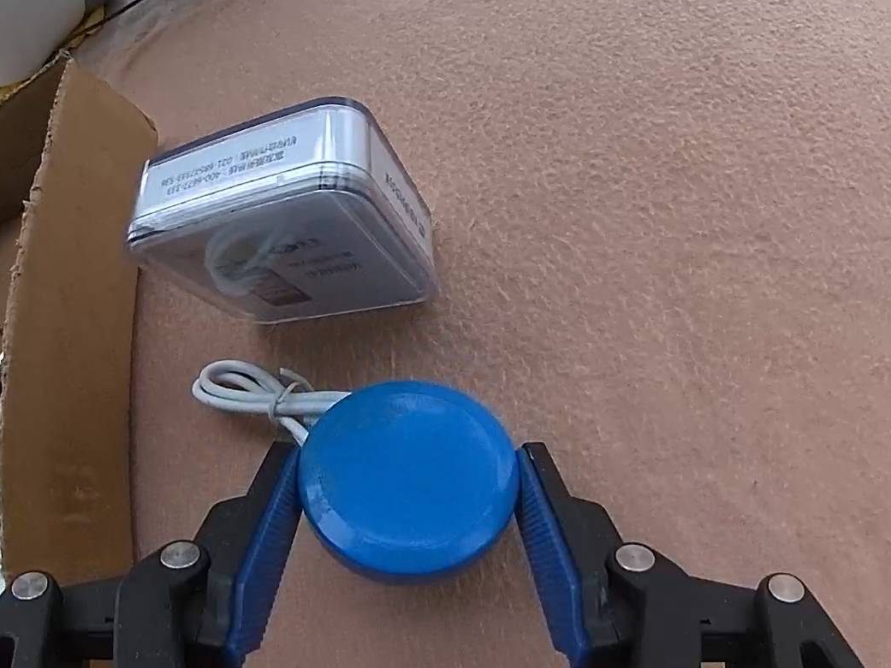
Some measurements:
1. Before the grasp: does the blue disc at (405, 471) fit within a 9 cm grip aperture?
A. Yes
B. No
A
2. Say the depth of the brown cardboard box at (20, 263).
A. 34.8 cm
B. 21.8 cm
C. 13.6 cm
C
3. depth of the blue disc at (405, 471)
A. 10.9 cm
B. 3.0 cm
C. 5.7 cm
A
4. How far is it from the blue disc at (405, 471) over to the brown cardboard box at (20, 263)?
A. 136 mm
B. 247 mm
A
